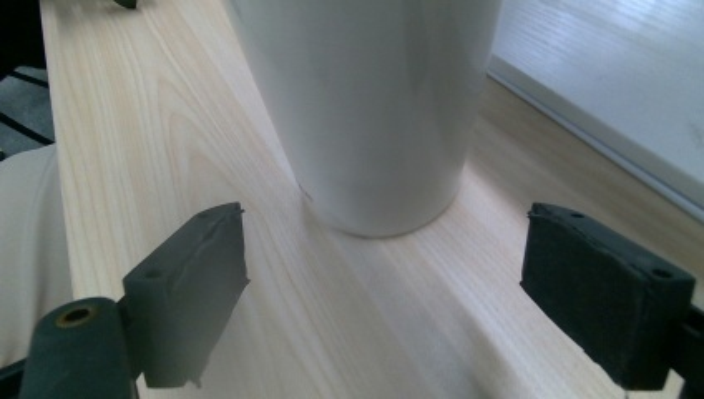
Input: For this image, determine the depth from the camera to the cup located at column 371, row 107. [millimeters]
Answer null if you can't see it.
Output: 102 millimeters
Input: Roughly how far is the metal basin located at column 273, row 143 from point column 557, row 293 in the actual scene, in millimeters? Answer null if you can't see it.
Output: null
